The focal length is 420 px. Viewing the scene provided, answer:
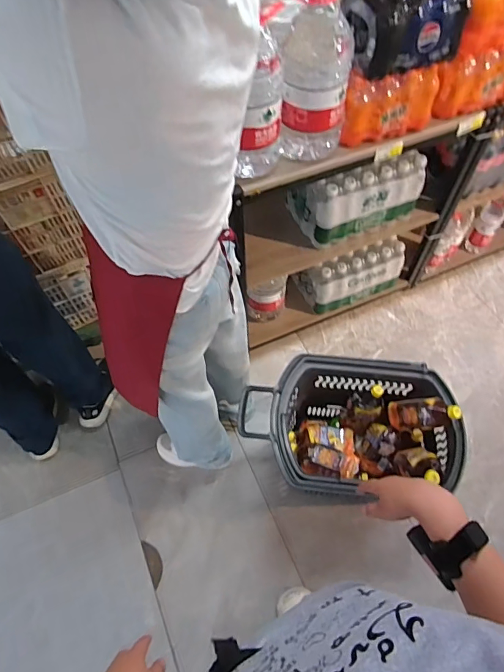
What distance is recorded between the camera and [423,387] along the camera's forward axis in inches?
49.76

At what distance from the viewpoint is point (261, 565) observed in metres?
1.35

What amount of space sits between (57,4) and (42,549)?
143.1 centimetres

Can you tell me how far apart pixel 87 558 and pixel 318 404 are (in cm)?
86.8

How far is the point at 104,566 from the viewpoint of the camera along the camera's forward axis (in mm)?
1301

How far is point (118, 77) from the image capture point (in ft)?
1.30

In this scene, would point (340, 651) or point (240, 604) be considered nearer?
point (340, 651)

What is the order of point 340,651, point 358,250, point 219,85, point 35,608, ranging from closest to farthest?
point 340,651
point 219,85
point 35,608
point 358,250

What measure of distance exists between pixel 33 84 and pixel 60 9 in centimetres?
8.1

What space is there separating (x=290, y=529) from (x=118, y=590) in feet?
1.82

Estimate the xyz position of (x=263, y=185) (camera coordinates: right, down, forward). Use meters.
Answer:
(0.028, -0.379, 1.068)

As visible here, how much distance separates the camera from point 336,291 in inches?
65.57

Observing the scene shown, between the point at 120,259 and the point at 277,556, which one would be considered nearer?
the point at 120,259

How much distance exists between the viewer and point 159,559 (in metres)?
1.34

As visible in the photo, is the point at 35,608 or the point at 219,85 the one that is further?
the point at 35,608

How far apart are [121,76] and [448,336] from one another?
5.544 ft

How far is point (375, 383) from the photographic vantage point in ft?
4.25

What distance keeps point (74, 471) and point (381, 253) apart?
139.8 centimetres

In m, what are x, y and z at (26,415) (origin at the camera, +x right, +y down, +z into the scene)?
(-0.734, 0.258, 1.383)

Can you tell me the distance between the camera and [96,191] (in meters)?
0.52

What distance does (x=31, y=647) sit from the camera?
123.2 centimetres

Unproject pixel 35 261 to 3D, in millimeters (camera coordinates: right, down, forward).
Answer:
(-643, -222, 1259)

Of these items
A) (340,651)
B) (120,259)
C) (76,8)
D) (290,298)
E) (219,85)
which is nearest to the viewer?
(340,651)
